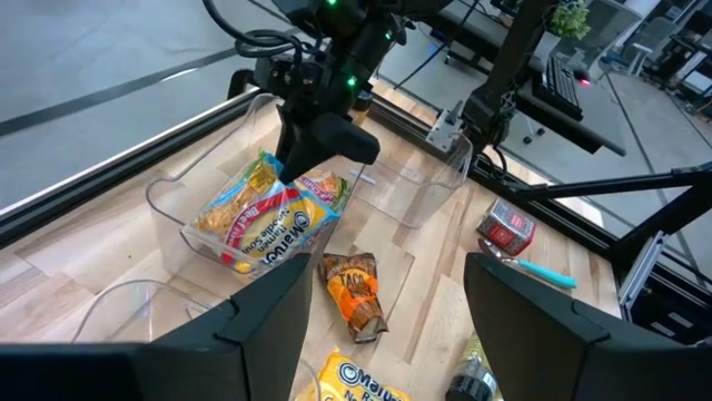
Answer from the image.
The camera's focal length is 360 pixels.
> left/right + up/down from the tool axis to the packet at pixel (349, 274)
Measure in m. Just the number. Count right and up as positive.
[-0.023, -0.181]
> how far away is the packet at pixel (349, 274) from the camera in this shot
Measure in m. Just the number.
0.450
